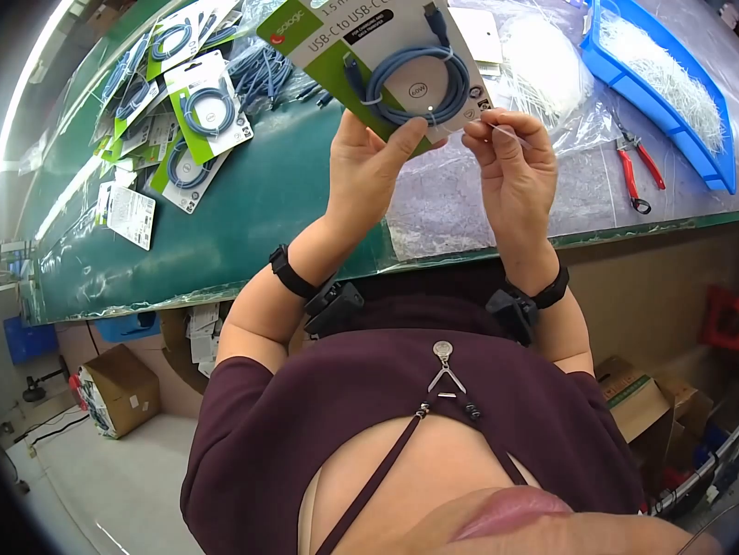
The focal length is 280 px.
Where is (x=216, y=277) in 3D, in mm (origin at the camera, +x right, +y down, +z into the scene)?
(-247, 2, 411)

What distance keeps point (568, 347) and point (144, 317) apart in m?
1.506

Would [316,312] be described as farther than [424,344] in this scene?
Yes

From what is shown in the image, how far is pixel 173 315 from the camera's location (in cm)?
84.3

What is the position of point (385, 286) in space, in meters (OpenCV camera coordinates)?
(0.023, 0.012, 0.405)

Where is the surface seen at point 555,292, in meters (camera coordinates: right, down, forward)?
(0.190, 0.016, 0.247)

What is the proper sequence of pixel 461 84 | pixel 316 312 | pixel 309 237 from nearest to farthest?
pixel 461 84 < pixel 309 237 < pixel 316 312

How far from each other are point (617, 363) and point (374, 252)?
1.403 meters

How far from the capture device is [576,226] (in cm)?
30.4

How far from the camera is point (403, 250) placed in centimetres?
35.4

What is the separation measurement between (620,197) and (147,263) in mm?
833

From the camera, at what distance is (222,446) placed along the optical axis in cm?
14.5

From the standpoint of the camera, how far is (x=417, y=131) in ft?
0.642

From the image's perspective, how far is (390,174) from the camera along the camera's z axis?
0.209 m

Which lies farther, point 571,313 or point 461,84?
point 571,313

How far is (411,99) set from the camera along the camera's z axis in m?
0.186

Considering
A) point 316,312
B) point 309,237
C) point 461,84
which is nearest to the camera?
point 461,84

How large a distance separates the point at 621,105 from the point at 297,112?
52.7cm

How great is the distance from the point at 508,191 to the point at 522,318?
13.6 centimetres

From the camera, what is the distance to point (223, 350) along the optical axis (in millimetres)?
286

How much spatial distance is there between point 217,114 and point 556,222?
507mm

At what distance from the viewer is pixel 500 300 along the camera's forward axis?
270 millimetres
